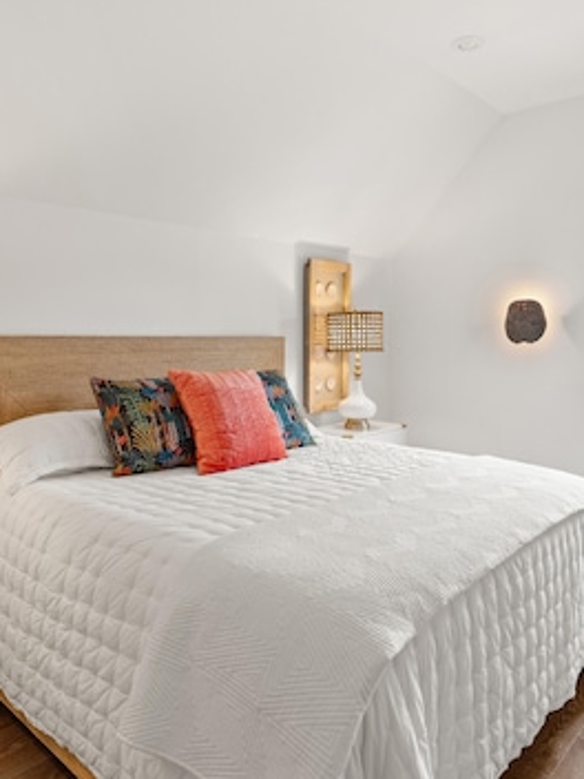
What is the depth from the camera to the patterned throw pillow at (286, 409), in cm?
311.9
